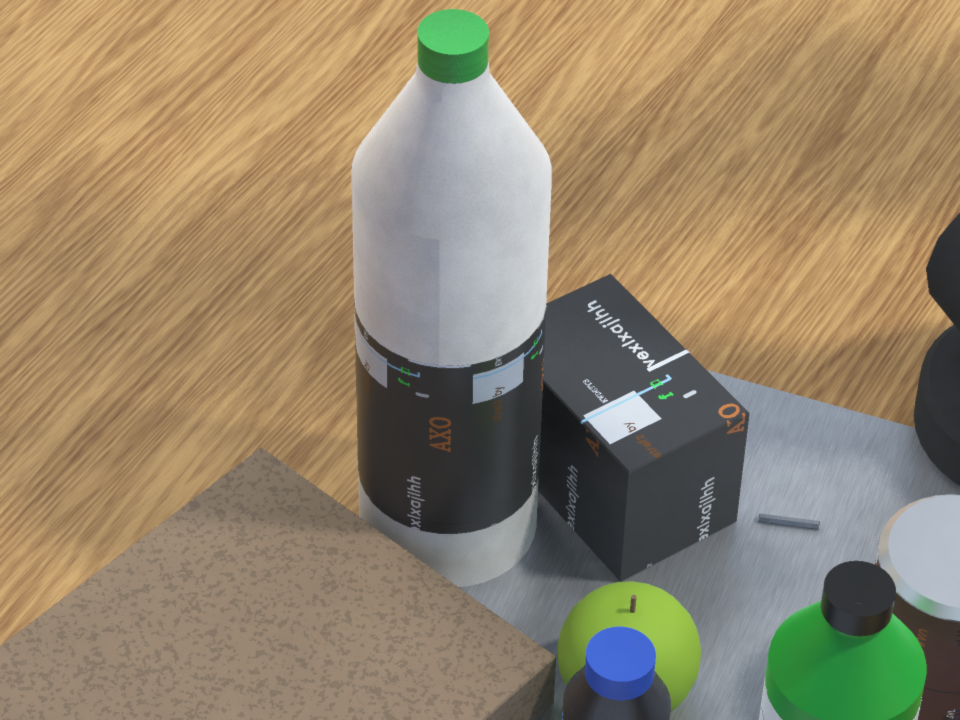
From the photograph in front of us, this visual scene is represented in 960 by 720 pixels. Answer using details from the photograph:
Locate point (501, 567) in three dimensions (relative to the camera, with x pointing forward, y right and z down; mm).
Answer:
(1407, 10, 101)

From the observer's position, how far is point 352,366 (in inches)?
59.37

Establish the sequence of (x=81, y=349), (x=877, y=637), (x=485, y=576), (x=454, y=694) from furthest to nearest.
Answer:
(x=81, y=349)
(x=485, y=576)
(x=454, y=694)
(x=877, y=637)

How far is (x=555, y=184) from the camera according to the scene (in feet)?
5.277

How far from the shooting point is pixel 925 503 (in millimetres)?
1300

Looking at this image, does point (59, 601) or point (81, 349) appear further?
point (81, 349)

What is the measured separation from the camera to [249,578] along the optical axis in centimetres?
135.9

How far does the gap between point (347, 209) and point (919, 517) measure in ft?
1.410

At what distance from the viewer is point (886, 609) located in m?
1.191

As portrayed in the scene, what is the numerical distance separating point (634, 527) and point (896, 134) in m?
0.370

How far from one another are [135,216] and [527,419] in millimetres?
336

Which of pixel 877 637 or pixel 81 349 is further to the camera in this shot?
pixel 81 349

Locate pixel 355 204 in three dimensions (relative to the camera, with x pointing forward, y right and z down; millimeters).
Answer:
(1265, -54, -68)

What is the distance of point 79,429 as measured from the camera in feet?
4.836

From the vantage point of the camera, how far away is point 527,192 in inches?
49.09

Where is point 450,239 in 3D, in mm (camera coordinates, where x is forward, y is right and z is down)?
(1237, -13, -52)

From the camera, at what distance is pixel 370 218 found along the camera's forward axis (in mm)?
1252

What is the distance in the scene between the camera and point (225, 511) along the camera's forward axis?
138.8 centimetres

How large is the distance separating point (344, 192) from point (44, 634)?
36.8cm

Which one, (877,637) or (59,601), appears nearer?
(877,637)

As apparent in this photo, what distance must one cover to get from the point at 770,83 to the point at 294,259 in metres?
0.308

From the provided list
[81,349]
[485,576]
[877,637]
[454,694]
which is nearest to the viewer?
[877,637]

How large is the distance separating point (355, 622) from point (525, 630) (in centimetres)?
9.2
